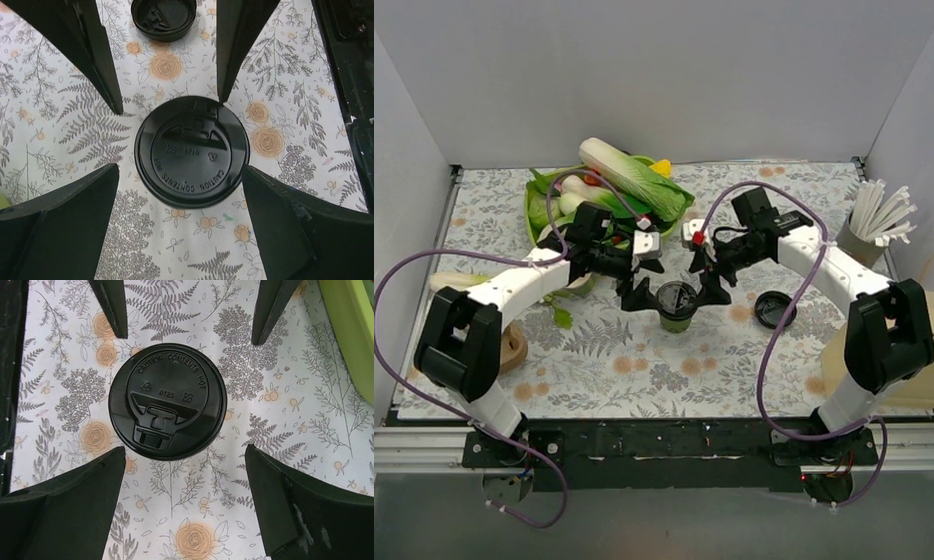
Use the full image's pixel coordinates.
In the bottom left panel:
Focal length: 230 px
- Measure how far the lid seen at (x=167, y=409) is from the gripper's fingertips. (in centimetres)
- 3.4 cm
